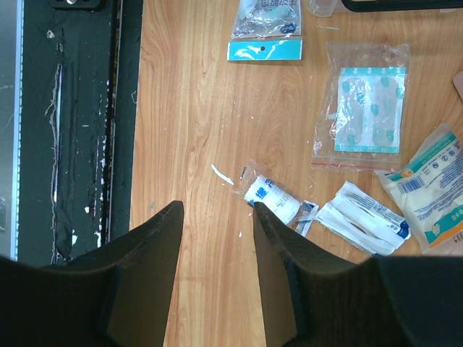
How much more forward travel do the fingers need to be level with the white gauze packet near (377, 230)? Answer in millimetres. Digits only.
60

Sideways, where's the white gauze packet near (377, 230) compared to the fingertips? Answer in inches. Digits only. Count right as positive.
6.3

